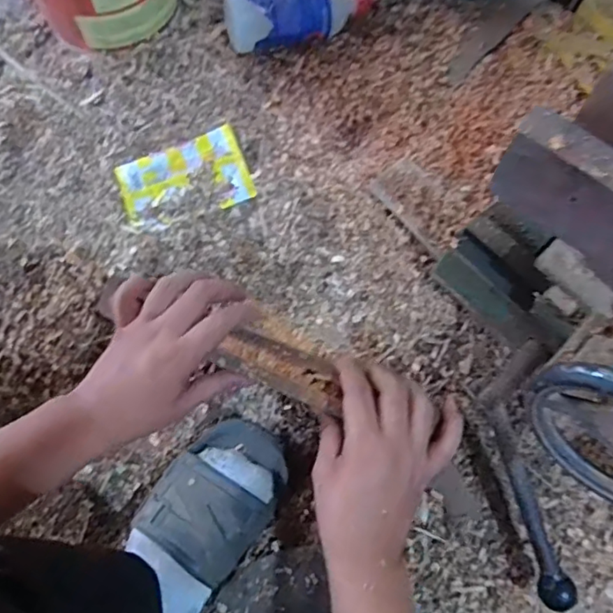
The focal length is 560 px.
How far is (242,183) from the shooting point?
0.665 metres

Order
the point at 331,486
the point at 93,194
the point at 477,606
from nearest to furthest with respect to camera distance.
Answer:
the point at 331,486 → the point at 477,606 → the point at 93,194

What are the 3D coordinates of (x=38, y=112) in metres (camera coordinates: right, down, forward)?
(-0.345, -0.250, 0.723)

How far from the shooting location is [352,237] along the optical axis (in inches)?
25.11

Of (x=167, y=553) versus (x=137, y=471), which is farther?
(x=137, y=471)

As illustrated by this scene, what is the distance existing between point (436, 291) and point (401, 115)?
234 mm

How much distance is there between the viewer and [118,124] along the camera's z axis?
70.6 cm

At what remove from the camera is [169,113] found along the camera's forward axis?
0.712 meters

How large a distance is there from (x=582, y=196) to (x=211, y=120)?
47.6 cm

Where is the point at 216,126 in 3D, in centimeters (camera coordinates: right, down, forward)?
(-11.4, -22.7, 70.1)

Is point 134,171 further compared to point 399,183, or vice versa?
point 134,171

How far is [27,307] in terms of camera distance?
61.0 cm

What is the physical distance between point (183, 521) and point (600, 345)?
1.278 feet

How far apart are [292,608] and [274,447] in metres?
0.143

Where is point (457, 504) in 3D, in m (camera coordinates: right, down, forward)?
(0.144, 0.189, 0.532)

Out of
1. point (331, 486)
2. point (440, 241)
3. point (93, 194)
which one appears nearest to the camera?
point (331, 486)

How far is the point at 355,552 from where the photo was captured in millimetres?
402

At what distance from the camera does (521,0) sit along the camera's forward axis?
713 mm

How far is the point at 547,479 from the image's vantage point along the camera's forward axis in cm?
53.2

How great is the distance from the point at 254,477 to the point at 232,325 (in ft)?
0.576

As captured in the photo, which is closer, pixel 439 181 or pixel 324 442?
pixel 324 442

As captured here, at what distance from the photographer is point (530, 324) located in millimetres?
498

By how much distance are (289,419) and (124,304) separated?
213mm
